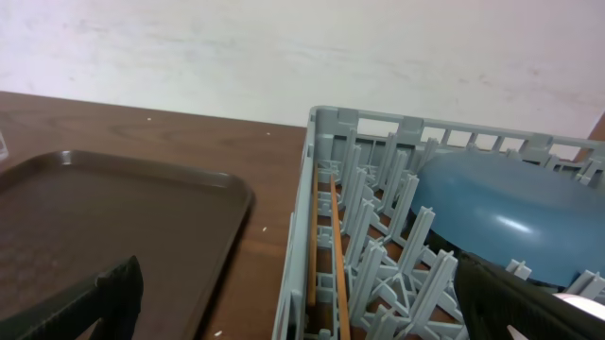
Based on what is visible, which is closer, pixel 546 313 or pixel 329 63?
pixel 546 313

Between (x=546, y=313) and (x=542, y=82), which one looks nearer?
(x=546, y=313)

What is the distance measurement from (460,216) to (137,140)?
0.474 meters

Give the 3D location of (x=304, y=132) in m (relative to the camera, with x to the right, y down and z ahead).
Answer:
(0.010, -0.069, 0.593)

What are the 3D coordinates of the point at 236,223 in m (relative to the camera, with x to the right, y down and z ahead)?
(-0.071, 0.062, 0.345)

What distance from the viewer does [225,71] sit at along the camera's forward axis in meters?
0.560

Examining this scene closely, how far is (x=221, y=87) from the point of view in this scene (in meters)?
0.575

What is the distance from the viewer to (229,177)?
1.370 ft

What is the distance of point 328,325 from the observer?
0.253 m

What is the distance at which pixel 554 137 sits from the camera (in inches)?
16.08

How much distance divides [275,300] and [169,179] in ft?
0.752

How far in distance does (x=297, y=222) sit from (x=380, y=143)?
0.282 meters

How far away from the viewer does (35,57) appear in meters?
0.570

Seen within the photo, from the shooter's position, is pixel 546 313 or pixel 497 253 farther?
pixel 497 253

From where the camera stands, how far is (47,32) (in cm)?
54.5

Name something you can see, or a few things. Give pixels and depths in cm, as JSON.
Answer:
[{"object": "chopsticks", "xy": [339, 265], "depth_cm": 28.8}]

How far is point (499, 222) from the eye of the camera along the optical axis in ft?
0.823

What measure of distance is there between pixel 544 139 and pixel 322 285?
364 mm
